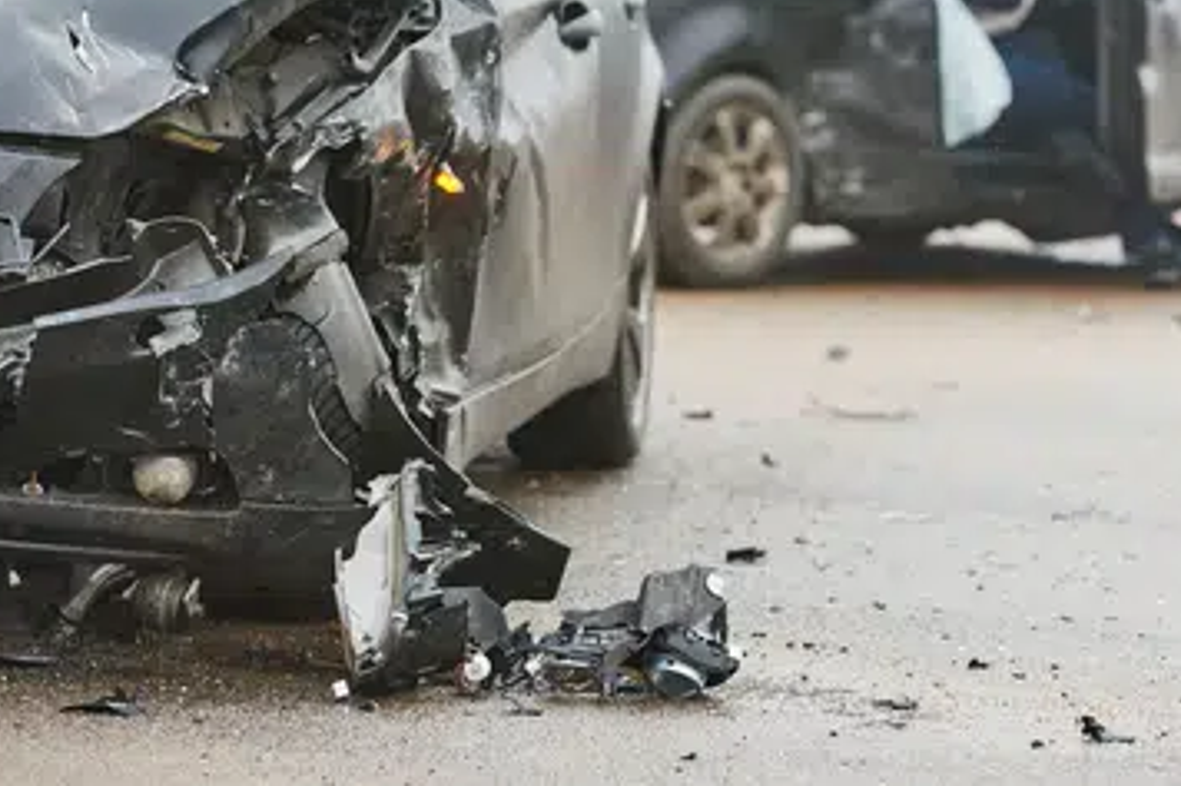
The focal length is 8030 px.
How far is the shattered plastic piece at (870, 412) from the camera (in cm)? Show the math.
Opposite edges: (812, 407), (916, 415)
Real size: about 28.5 cm
Size in the image = sqrt((916 - 812)^2 + (415 - 407)^2) = 104 px
Depth = focal length * real size / size in the image = 8030 * 28.5 / 104 = 2200.5 cm
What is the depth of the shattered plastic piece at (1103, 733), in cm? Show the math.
Opposite edges: (1079, 716), (1131, 744)
Real size: about 9.1 cm
Size in the image = sqrt((1131 - 1079)^2 + (744 - 716)^2) = 59 px
Depth = focal length * real size / size in the image = 8030 * 9.1 / 59 = 1238.5 cm
